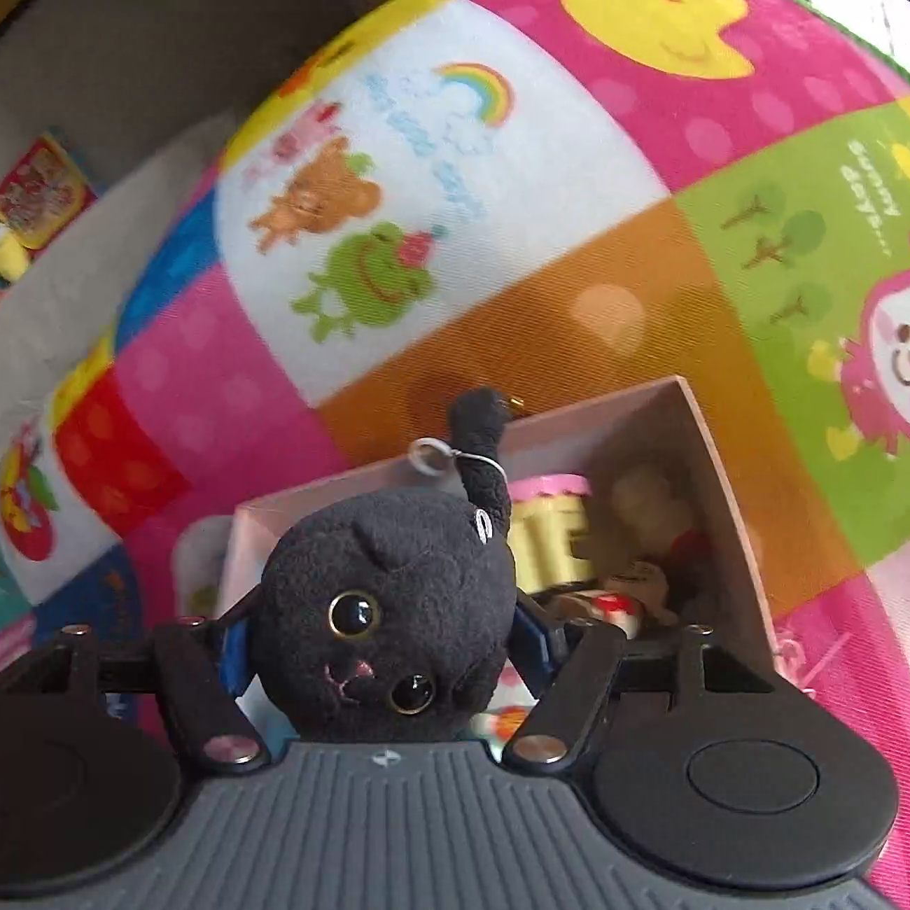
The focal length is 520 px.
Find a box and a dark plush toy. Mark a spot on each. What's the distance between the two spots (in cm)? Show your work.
Box: pixel (656, 425), depth ≈ 17.3 cm
Dark plush toy: pixel (380, 614), depth ≈ 9.3 cm
Difference across the image ≈ 10.9 cm
Depth difference = 17.3 - 9.3 = 8.0 cm
Total distance = √(difference across the image² + depth difference²) = √(10.9² + 8.0²) = 13.5 cm
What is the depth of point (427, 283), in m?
0.219
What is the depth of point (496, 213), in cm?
20.2
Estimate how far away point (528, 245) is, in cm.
20.2
